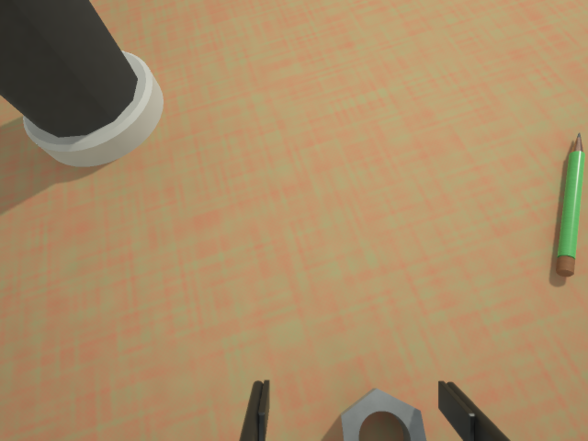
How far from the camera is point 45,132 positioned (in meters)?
0.227

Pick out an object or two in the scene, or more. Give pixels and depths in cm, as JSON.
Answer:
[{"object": "nut", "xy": [382, 403], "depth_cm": 14.6}, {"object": "pen", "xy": [571, 210], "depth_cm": 18.3}]

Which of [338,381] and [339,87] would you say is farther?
[339,87]

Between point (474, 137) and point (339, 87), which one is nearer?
point (474, 137)

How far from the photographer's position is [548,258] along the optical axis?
18.0 cm

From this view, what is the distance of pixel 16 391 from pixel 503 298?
0.815 feet

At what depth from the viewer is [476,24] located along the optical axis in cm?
25.5

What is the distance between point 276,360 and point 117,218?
12.9 centimetres

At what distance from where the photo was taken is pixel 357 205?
20.4cm

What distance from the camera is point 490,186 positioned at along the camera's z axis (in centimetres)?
20.0

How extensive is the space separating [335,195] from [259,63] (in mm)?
124

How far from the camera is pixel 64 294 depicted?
0.655ft

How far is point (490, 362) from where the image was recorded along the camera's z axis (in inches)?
6.43

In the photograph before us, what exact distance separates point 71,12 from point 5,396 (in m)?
0.195

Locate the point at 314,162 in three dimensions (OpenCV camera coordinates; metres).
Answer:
(0.013, -0.036, 0.220)

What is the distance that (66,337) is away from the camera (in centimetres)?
18.9

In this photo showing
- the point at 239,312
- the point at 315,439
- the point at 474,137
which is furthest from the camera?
the point at 474,137

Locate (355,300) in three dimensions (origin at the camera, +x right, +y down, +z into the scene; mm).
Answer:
(31, 41, 182)
